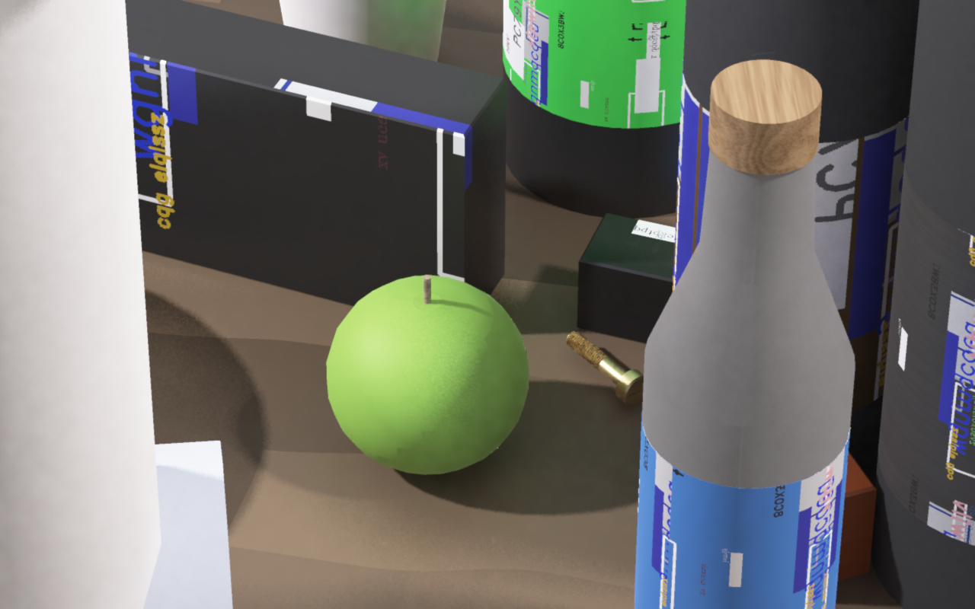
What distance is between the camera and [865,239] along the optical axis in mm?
1173

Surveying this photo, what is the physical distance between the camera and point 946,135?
42.92 inches

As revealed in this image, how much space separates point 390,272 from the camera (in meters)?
1.306

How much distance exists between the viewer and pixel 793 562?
1096mm

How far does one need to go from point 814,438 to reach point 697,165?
13.5 cm

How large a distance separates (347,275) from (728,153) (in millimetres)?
313

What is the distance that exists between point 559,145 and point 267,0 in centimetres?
17.4

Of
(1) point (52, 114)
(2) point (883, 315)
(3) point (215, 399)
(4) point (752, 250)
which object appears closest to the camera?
(1) point (52, 114)

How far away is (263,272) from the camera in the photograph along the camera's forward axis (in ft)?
4.360

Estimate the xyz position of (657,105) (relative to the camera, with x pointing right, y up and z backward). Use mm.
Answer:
(60, 70, -1333)

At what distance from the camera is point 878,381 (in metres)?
1.218

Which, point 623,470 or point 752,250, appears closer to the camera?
point 752,250

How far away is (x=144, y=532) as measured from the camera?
0.943m

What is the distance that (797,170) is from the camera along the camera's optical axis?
1.027 m

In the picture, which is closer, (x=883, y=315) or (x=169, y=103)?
(x=883, y=315)

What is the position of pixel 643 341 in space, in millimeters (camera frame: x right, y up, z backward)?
(54, -13, -1306)

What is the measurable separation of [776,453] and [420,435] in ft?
0.601
